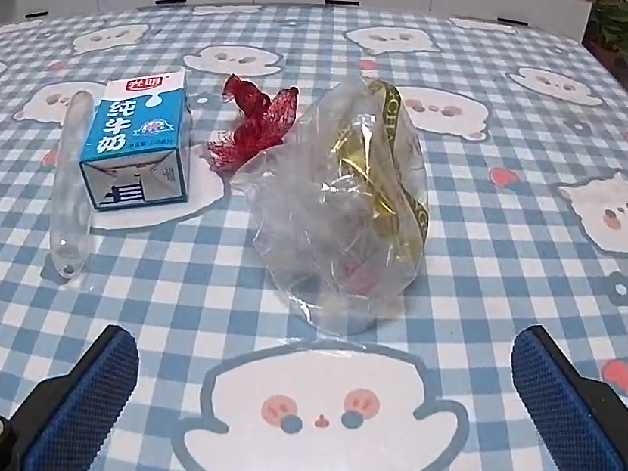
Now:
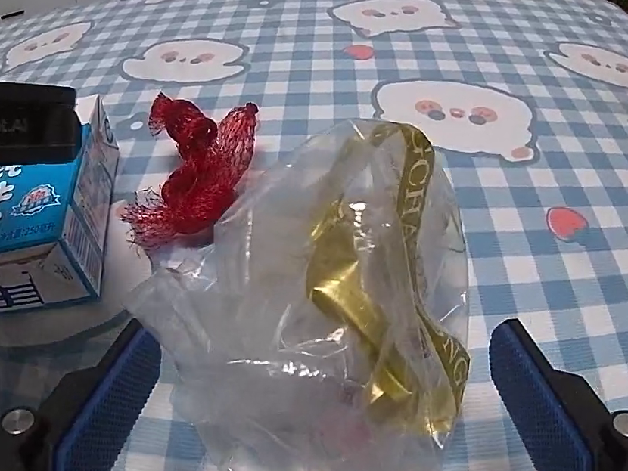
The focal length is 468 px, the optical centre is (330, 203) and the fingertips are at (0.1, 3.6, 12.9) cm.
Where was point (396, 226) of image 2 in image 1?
[382, 134]
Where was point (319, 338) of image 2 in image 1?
[343, 180]
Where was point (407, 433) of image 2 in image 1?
[393, 245]
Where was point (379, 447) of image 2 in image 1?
[377, 257]
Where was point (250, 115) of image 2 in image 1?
[293, 95]
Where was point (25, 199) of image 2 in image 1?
[144, 126]
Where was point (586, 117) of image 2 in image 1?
[530, 117]
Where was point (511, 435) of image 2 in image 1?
[459, 286]
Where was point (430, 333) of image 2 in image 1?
[405, 195]
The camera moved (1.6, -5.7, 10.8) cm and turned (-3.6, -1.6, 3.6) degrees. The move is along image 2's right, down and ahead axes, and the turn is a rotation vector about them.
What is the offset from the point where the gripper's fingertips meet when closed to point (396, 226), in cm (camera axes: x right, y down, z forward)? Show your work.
Same point in image 1: (382, 134)
Lens distortion: small
With the camera's turn undone = (382, 134) rotated by (3.6, 1.6, -3.6) degrees = (391, 100)
Parallax in y = 100 - 226 = -126 px
Pixels from centre = 100 - 203 = -103 px
Depth = (focal length * move down - pixels from centre * move ahead) / parallax = (468 * (-5.7) - (-103) * 10.8) / (-126) = (-2667.6 - (-1112.4)) / (-126) = -1555.2 / (-126) = 12.3 cm
Right of the camera = (x - centre x) * depth / focal length = (396 - 330) * 12.3 / 468 = 1.7 cm
Down from the camera = (y - centre y) * depth / focal length = (226 - 203) * 12.3 / 468 = 0.6 cm
From the fingertips = (right, down, depth) - fingertips = (1.7, 0.6, 12.3) - (0.1, 3.6, 12.9) = (1.6, -3.0, -0.6) cm
Would the fingertips close on that exact spot? no
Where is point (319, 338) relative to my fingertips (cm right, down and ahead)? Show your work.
Same point in image 1: (343, 180)
Lens distortion: small
With the camera's turn undone = (343, 180) rotated by (3.6, 1.6, -3.6) degrees = (354, 149)
Parallax in y = 149 - 338 = -189 px
Pixels from centre = 149 - 203 = -54 px
Depth = (focal length * move down - pixels from centre * move ahead) / parallax = (468 * (-5.7) - (-54) * 10.8) / (-189) = (-2667.6 - (-583.2)) / (-189) = -2084.4 / (-189) = 11.0 cm
Right of the camera = (x - centre x) * depth / focal length = (319 - 330) * 11.0 / 468 = -0.3 cm
Down from the camera = (y - centre y) * depth / focal length = (338 - 203) * 11.0 / 468 = 3.2 cm
From the fingertips = (right, down, depth) - fingertips = (-0.3, 3.2, 11.0) - (0.1, 3.6, 12.9) = (-0.4, -0.4, -1.9) cm
Would the fingertips close on that exact spot? yes
